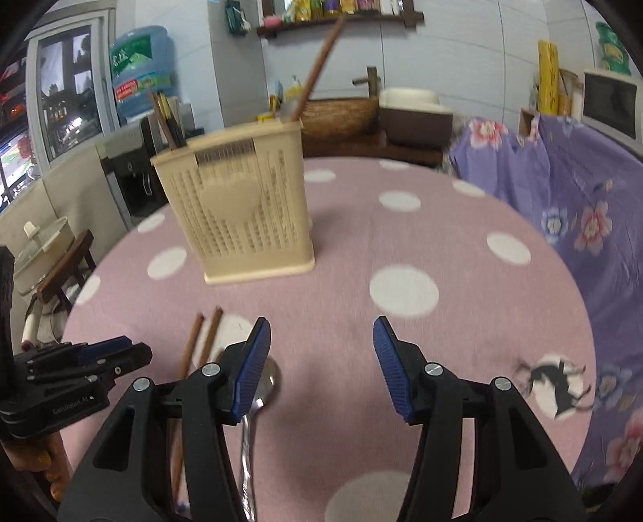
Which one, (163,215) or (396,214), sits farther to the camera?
(163,215)

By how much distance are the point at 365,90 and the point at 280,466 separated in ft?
4.14

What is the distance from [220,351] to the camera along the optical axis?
19.8 cm

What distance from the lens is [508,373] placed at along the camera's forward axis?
0.15 m

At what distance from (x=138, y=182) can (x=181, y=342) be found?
0.95 meters

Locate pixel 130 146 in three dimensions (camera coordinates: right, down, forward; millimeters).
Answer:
(-711, -420, 640)

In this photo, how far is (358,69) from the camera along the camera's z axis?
88.2 centimetres

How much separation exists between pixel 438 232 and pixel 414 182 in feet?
0.59

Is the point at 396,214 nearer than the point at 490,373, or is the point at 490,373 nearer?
the point at 490,373

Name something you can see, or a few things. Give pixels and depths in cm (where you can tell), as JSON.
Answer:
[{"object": "spoon", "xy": [265, 382]}, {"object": "basin", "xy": [342, 117], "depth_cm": 70.4}, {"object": "purple flowered cloth", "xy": [583, 193]}]

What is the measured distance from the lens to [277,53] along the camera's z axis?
0.90 metres

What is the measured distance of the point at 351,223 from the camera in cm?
34.6

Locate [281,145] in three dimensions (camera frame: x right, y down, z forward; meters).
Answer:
(-0.033, -0.092, 0.185)

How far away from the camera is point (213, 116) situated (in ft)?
2.65

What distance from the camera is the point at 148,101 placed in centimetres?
62.1

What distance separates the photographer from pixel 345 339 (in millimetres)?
202

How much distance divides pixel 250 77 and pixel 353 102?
0.59 metres

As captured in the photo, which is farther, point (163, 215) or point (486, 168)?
point (486, 168)
